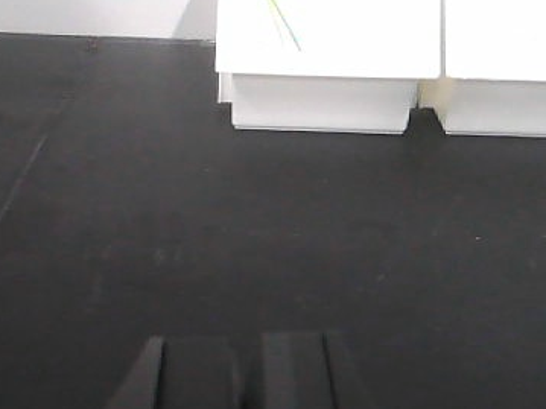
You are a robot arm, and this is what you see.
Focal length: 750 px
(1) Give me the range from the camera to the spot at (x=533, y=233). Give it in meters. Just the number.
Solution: 0.457
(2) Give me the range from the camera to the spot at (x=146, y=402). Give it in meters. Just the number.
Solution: 0.095
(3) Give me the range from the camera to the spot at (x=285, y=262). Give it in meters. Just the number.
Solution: 0.414
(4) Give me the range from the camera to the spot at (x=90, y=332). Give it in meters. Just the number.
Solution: 0.357
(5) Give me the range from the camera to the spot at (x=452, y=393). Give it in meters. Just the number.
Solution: 0.338
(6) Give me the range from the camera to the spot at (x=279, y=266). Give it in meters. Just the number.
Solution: 0.411
